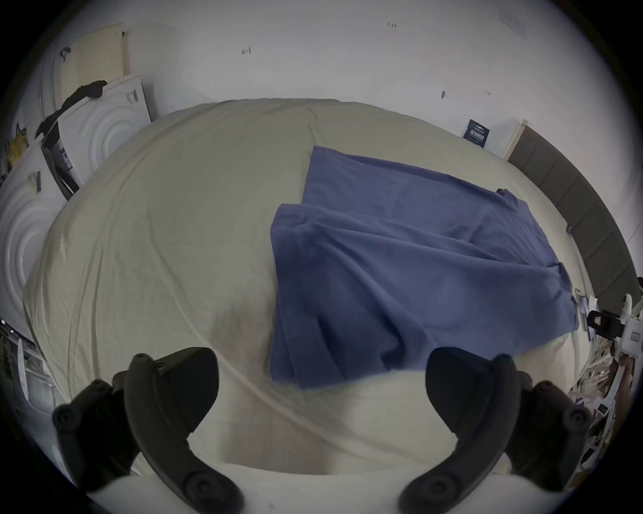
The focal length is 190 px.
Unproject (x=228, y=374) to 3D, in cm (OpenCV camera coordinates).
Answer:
(-7.3, 9.1, 11.9)

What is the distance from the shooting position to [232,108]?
0.51 meters

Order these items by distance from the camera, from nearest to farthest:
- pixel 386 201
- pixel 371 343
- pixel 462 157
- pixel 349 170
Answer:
pixel 371 343 < pixel 386 201 < pixel 349 170 < pixel 462 157

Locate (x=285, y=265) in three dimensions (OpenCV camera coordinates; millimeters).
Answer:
(-33, 7, 172)

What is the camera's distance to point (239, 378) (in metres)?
0.12

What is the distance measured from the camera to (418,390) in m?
0.12

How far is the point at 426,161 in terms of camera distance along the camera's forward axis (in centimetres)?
34.7

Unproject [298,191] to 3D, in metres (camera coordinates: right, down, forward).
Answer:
(-0.031, -0.086, 0.236)

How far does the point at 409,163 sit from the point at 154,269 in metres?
0.44

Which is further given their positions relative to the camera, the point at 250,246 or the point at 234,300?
the point at 250,246

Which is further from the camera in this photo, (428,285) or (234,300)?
(428,285)

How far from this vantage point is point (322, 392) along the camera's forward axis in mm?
121

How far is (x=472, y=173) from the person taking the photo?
1.229ft

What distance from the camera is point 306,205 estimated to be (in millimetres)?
214

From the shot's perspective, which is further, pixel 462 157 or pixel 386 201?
pixel 462 157

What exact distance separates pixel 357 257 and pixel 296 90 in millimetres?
957

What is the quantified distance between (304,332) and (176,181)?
1.019 feet

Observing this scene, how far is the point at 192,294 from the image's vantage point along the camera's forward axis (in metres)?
0.15

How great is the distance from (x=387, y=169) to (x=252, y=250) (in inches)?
9.96

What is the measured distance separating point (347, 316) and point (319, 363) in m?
0.04

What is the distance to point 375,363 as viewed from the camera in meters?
0.13

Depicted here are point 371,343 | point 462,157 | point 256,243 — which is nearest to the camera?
point 371,343
